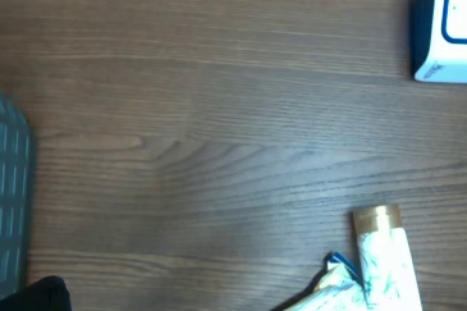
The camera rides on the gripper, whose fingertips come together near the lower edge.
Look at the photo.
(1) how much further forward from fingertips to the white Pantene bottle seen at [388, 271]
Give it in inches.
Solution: The white Pantene bottle seen at [388, 271]: 9.6 in.
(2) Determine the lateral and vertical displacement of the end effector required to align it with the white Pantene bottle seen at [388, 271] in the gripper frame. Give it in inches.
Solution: Go 4.1 in right and 8.3 in down.
